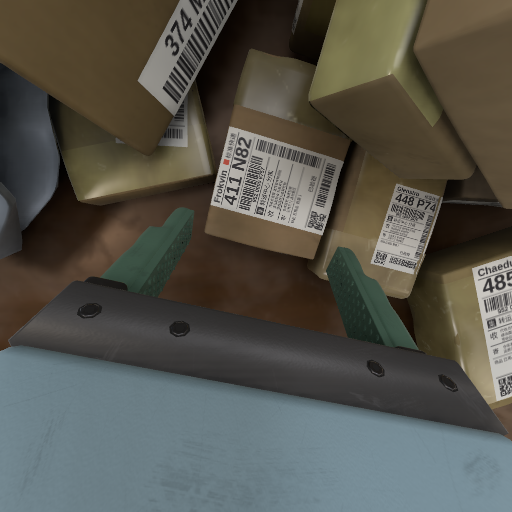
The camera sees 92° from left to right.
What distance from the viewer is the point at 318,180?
171 millimetres

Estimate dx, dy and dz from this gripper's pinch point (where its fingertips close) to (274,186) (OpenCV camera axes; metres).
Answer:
(0.008, -0.040, 0.017)

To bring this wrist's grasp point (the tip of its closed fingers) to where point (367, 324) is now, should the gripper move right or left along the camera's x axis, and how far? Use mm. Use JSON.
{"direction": "right", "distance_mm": 42}

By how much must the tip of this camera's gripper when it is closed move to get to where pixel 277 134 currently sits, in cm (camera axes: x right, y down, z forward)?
(0.9, -7.4, 1.3)

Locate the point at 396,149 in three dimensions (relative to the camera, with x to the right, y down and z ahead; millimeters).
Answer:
(68, -51, 117)

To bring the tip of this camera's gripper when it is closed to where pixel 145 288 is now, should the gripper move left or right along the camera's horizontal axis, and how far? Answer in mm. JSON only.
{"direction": "left", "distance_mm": 45}

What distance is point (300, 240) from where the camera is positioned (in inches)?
6.98

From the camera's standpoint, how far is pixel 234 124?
0.16 metres

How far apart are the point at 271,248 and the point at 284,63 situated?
122mm

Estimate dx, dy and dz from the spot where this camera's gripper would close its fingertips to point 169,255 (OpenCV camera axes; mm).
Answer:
(-43, 8, -44)

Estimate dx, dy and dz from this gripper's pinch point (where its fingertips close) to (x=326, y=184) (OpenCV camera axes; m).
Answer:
(0.045, -0.042, 0.019)

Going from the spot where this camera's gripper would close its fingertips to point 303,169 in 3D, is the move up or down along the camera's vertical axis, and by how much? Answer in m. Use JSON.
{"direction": "up", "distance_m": 0.051}

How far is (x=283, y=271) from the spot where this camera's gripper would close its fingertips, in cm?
7.9

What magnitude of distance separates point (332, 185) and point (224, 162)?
77 millimetres

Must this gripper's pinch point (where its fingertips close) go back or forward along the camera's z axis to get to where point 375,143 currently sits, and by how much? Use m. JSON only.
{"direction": "back", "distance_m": 0.035}

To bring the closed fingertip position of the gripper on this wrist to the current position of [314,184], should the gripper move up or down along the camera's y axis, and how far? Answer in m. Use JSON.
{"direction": "up", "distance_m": 0.041}

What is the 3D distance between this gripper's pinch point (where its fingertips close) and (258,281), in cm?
7.9

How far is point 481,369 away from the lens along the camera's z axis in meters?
0.19

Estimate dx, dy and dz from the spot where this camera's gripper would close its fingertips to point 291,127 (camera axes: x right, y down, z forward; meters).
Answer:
(0.019, -0.078, 0.013)

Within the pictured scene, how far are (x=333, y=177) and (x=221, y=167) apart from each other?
0.08 meters
